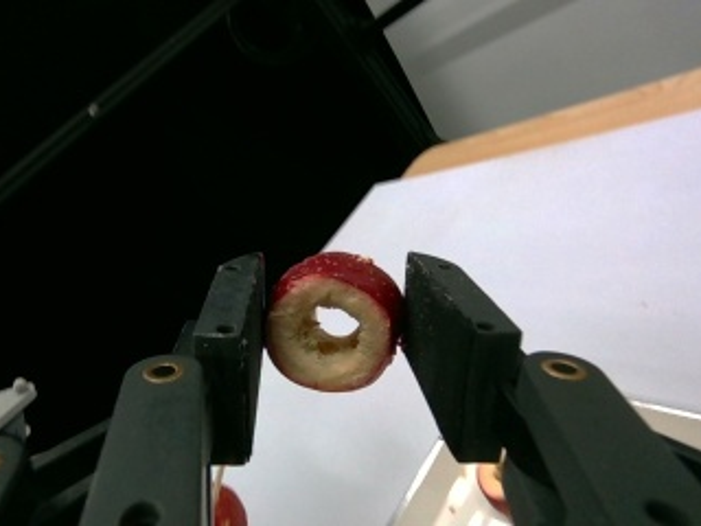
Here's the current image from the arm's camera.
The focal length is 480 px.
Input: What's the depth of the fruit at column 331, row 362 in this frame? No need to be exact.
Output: 8 cm
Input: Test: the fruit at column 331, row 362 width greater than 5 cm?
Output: nope
